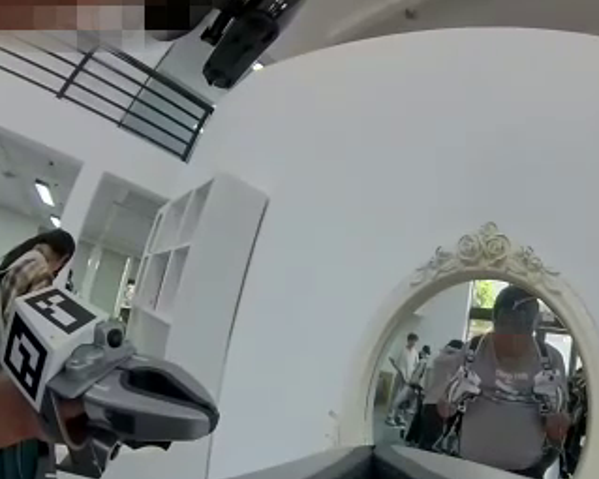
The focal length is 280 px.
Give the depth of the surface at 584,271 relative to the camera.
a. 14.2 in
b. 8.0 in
a.
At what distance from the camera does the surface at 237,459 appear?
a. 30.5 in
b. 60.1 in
a.
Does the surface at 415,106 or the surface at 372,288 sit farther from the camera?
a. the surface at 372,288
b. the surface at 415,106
b.
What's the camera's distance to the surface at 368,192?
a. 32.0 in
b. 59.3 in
a.
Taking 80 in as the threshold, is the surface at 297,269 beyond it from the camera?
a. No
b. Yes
a.
